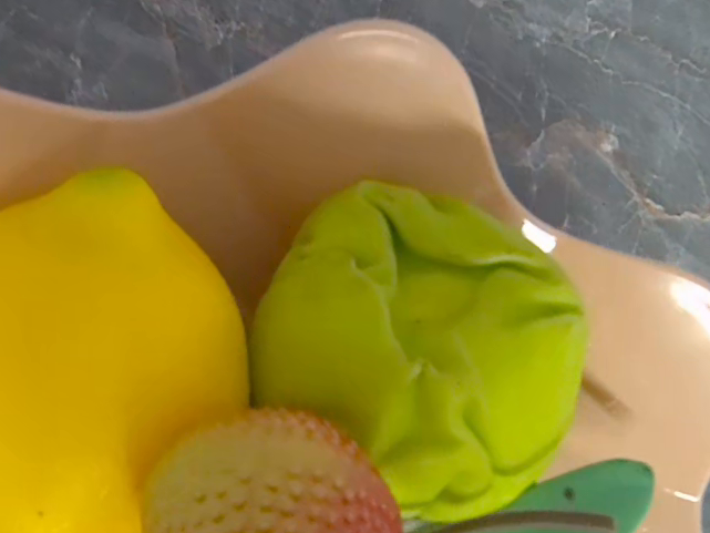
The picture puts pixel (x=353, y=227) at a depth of 14.7 cm.
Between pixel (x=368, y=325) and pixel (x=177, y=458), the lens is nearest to pixel (x=177, y=458).
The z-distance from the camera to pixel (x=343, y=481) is 10.4 cm.
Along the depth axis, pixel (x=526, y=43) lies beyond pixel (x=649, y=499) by 7.9 cm.
